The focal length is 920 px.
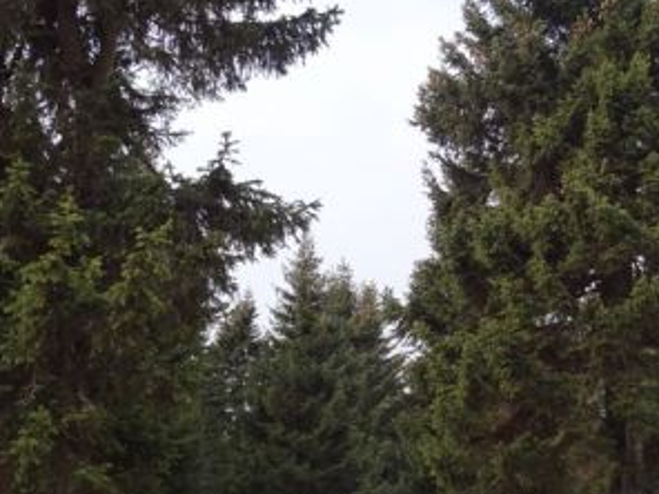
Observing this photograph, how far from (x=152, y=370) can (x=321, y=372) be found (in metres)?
18.6

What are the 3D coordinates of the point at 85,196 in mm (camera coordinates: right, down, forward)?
(-2118, -424, 8249)

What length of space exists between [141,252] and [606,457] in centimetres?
677

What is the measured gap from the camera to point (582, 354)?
1113cm

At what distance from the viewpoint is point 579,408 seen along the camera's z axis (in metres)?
10.9

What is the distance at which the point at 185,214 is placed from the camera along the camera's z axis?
827 centimetres

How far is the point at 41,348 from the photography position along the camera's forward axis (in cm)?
707

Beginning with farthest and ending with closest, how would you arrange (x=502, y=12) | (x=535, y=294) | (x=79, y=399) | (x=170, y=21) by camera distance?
(x=502, y=12)
(x=535, y=294)
(x=170, y=21)
(x=79, y=399)

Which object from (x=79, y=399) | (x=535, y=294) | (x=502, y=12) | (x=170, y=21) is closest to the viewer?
(x=79, y=399)

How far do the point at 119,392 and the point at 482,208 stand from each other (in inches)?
266

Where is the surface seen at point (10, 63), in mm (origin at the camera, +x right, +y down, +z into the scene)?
(-2745, -1570, 8291)

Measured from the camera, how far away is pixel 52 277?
21.8ft

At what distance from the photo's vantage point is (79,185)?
8.28 m

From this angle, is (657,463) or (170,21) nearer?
(170,21)

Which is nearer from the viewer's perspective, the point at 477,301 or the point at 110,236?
the point at 110,236

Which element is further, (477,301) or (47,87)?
(477,301)

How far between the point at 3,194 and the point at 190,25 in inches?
99.7

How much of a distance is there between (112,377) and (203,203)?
1.79 m

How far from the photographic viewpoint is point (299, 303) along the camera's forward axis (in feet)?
88.0

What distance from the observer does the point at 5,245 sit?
7245 mm

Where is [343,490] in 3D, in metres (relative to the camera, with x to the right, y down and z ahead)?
(0.42, 6.93, 25.69)

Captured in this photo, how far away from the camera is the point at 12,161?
7827 mm

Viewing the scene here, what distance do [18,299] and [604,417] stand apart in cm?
757
